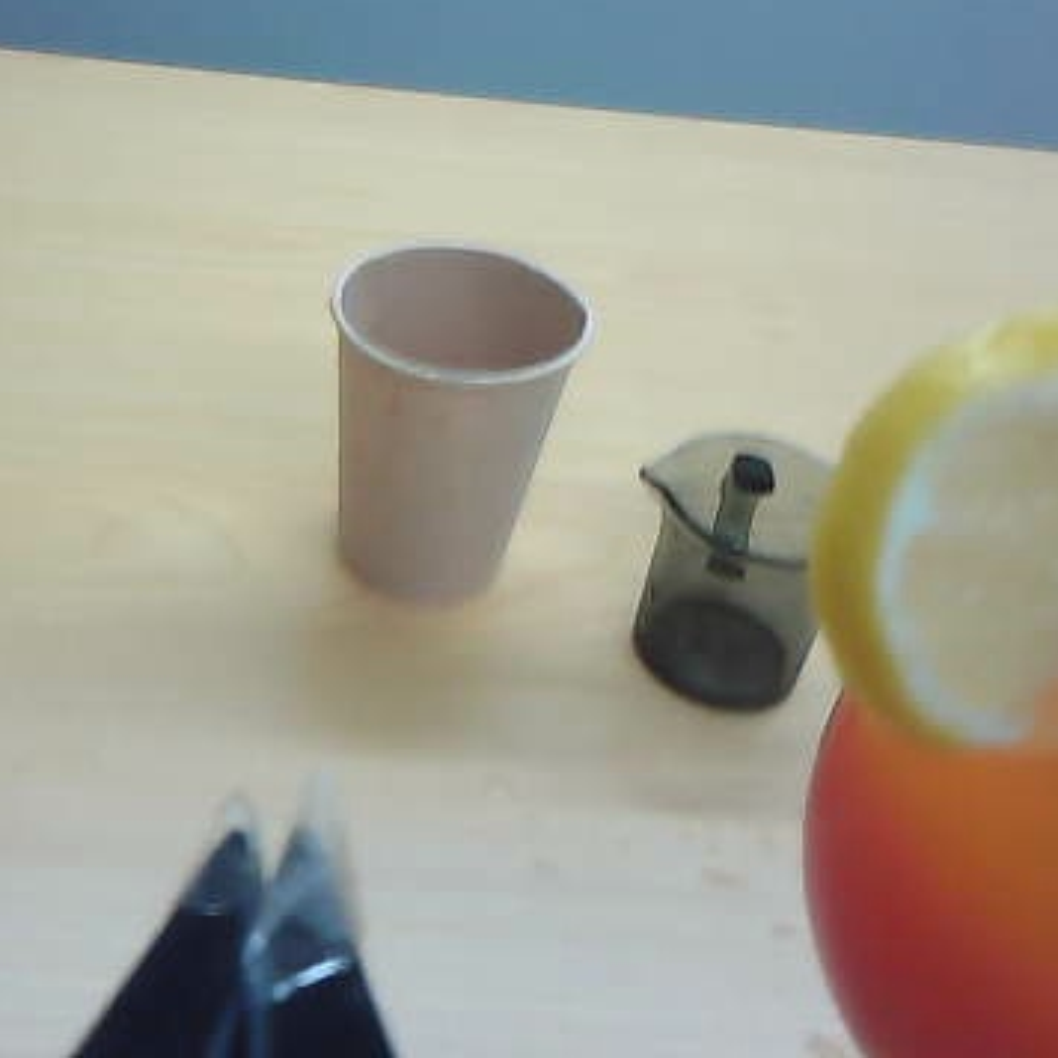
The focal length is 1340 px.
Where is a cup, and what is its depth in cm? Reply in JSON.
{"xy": [465, 337], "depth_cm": 41.7}
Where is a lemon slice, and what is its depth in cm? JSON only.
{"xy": [1053, 545], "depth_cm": 13.7}
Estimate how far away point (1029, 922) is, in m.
0.153
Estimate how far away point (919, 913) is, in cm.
16.5
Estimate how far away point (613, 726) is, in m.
0.382
